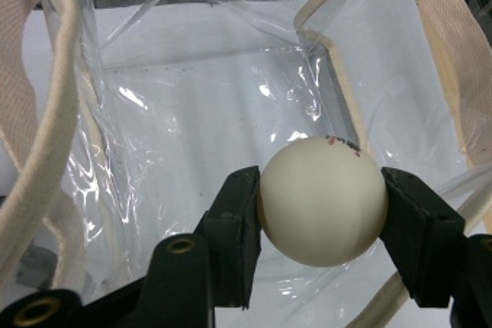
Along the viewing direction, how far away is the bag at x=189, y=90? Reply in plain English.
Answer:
30.3 cm or so.
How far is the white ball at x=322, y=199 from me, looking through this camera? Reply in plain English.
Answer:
Its depth is about 8.2 cm.
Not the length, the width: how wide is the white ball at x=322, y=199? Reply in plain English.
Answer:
Approximately 3.6 cm.
